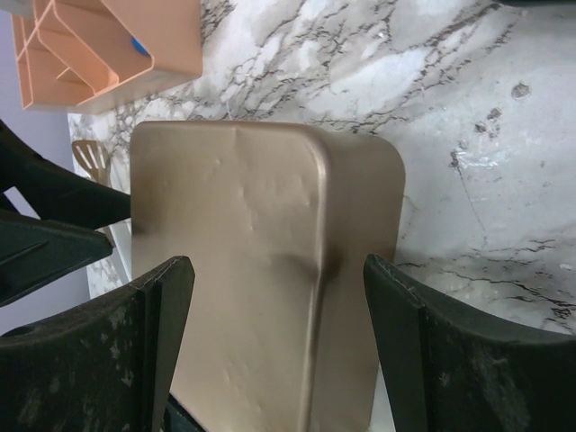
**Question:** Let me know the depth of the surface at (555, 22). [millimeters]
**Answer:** 125 mm

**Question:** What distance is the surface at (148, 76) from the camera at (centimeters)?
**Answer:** 29.4 cm

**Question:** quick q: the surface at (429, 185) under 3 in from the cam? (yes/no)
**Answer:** no

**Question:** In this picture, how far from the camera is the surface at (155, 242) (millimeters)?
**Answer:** 242 mm

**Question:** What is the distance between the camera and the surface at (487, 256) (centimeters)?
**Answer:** 15.0 cm

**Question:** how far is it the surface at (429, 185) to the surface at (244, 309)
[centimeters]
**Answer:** 10.8 cm

